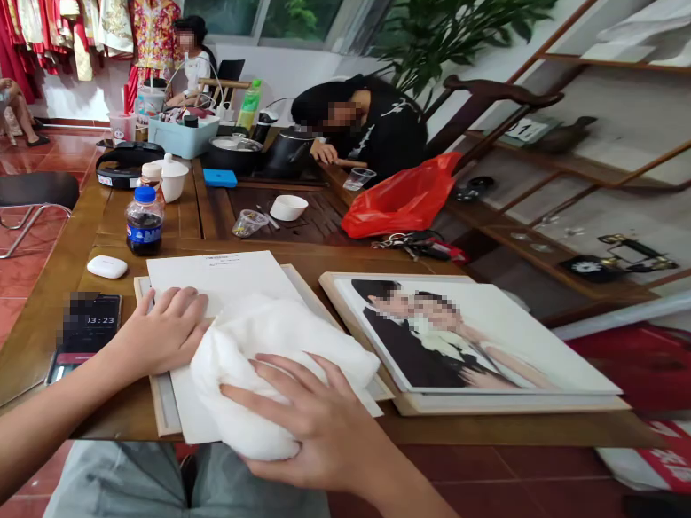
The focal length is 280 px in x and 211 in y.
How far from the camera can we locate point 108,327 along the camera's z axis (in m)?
0.279

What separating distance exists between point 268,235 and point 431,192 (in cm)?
33.5

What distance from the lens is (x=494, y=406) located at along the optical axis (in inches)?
18.27

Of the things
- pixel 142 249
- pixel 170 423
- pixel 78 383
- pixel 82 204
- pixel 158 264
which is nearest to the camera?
pixel 78 383

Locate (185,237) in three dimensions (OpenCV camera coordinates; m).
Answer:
(-0.270, -0.061, 0.505)

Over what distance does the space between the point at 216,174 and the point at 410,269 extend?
0.578 meters

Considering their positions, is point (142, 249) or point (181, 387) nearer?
point (181, 387)

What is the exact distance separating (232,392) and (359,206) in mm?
654

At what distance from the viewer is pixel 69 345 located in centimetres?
23.2

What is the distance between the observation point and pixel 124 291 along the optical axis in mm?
341

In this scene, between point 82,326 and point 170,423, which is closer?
point 170,423

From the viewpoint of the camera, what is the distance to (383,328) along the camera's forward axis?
46.2 cm

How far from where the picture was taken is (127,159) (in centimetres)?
66.2

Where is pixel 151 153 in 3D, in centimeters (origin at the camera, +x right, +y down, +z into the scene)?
(-47.6, -41.1, 69.1)

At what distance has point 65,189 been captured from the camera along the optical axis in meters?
0.981

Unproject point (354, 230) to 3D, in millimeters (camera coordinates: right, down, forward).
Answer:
(21, -90, 824)

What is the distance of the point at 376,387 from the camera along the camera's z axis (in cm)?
38.9

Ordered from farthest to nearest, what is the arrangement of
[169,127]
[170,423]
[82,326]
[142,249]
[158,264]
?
1. [169,127]
2. [142,249]
3. [158,264]
4. [82,326]
5. [170,423]

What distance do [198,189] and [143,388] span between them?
0.627m

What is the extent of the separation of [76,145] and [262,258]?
3.903 m

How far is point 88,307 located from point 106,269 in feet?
0.295

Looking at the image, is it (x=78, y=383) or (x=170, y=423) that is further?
(x=170, y=423)

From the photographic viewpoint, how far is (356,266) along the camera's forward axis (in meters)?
0.665
